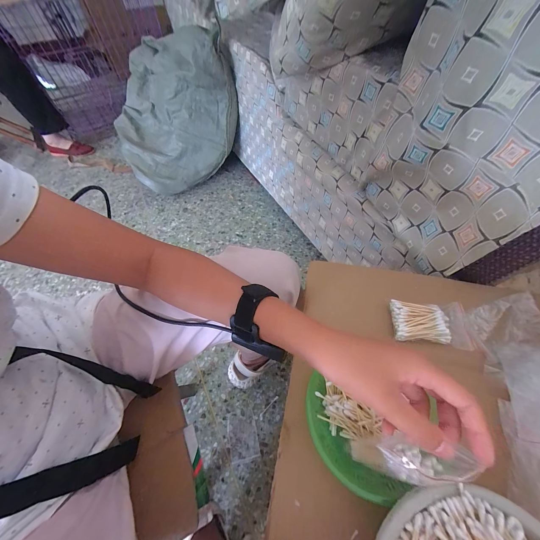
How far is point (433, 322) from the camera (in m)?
0.351
